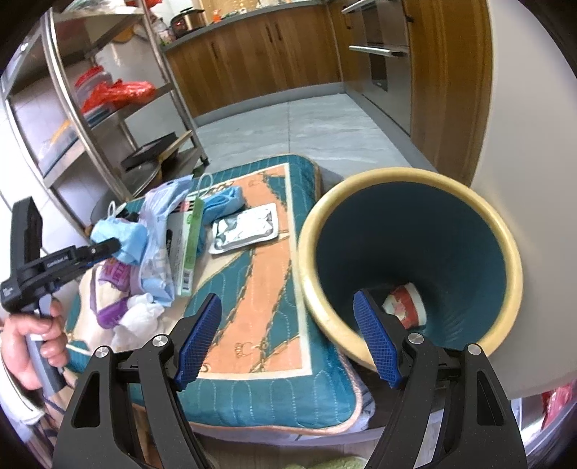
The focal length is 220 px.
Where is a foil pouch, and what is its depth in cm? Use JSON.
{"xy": [245, 227], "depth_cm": 28.8}
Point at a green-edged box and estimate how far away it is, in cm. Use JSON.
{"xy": [185, 245], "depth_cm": 24.5}
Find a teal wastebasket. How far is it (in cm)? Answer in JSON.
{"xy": [414, 231], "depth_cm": 30.6}
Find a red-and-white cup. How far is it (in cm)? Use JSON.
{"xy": [403, 303], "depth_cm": 36.9}
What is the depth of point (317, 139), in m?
0.919
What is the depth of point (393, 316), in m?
0.085
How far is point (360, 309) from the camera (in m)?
0.104
